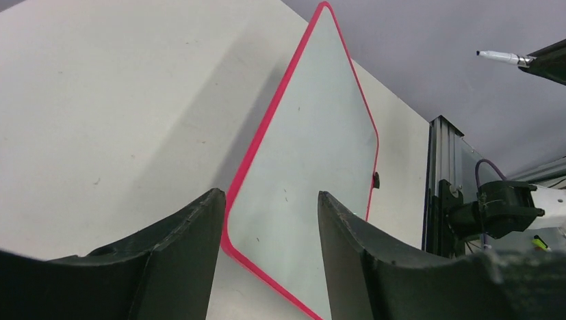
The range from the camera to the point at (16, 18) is 34.6 centimeters.
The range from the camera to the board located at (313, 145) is 33.8 centimeters.
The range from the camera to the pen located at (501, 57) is 28.2 centimeters.
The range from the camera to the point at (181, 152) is 38.3 centimeters.
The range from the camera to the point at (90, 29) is 38.8 centimeters.
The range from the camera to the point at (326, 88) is 37.3 centimeters.
